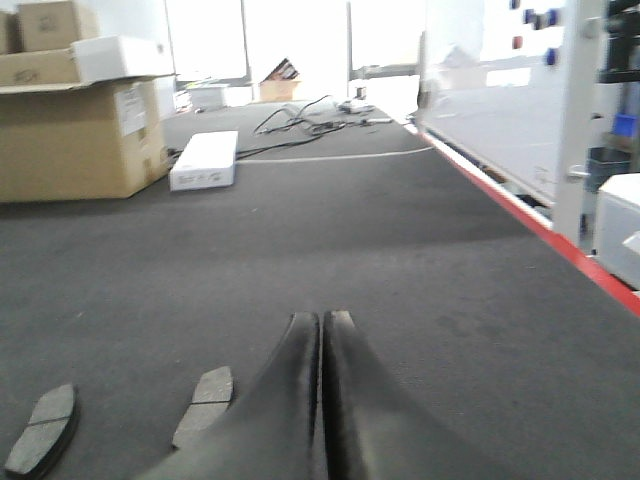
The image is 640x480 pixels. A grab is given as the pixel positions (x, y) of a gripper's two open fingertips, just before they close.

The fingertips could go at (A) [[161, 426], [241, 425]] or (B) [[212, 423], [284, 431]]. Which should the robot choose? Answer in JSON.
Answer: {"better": "A", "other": "finger_hits_object"}

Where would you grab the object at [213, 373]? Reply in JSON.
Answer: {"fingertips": [[181, 405], [244, 408]]}

